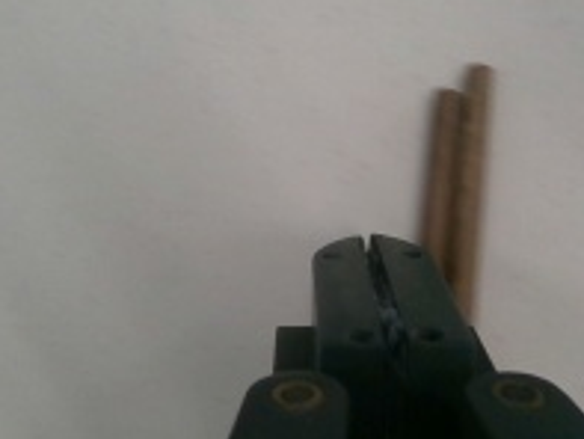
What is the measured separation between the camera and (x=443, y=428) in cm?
7.5

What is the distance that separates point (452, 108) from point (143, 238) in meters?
0.064

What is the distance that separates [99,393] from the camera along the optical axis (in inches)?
4.89

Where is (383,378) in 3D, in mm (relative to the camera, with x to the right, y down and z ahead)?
(11, 19, 76)

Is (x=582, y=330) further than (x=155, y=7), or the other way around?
(x=155, y=7)

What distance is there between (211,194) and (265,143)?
0.56 inches

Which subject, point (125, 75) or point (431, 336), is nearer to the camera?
point (431, 336)

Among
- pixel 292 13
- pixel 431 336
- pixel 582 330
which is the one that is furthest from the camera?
pixel 292 13

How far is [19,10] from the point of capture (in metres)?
0.143

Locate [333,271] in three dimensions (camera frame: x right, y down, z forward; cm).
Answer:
(0.6, 0.8, 9.2)

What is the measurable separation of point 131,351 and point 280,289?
0.031m

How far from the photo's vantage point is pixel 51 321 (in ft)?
0.422

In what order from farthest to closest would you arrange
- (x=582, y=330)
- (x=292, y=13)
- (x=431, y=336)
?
(x=292, y=13) > (x=582, y=330) > (x=431, y=336)

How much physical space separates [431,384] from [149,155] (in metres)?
0.079

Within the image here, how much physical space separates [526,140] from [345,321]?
0.058 metres

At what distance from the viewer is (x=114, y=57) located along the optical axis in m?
0.137

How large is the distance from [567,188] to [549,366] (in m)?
0.032

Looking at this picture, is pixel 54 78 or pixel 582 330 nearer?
pixel 582 330

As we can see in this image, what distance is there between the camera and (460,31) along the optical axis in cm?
12.3

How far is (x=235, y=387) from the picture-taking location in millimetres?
120

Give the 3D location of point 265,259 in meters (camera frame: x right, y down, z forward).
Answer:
(-0.005, 0.008, 0.123)

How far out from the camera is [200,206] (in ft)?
0.417

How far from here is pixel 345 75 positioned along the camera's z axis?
126 mm
